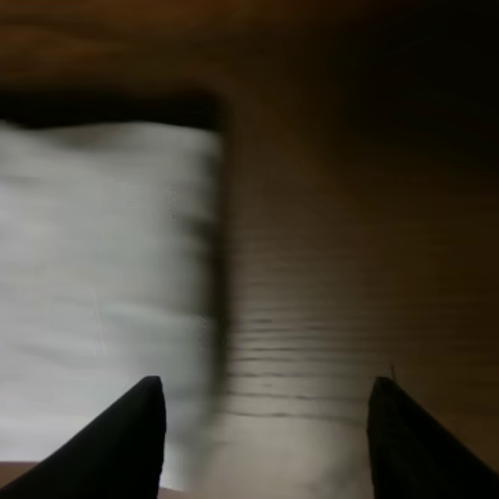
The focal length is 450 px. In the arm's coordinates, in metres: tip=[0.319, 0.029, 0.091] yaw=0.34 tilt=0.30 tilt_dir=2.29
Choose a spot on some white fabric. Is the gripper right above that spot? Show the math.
White fabric: at (20, 276)
Spot straight below the gripper: (296, 293)
Gap right in the image ≈ -0.130 m
Gap up in the image ≈ 0.004 m
Image right, in the arm's axes = (cos(yaw), sin(yaw)) = (cos(0.34), sin(0.34)) = (0.943, 0.333)
Image up, in the arm's axes = (-sin(yaw), cos(yaw)) = (-0.333, 0.943)
Move = gap right × image right + gap up × image up = -0.130 × (0.943, 0.333) + 0.004 × (-0.333, 0.943) = (-0.124, -0.040) m
New position = tip + move = (0.319, 0.029) + (-0.124, -0.040) = (0.195, -0.011) m
Length of the move = √((-0.124)² + (-0.040)²) = 0.130 m
Lined up (within 0.02 m)? 0.130 ≥ 0.02, so no
